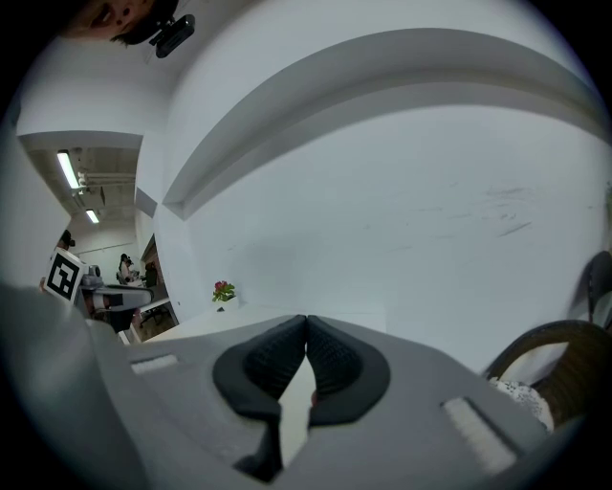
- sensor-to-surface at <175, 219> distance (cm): 84.6
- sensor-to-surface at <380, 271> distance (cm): 37.6
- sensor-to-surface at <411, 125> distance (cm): 27.6
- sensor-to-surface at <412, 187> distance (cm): 30.9
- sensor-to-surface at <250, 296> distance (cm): 64.0
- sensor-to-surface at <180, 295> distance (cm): 80.4
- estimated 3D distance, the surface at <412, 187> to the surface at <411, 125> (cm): 17.9
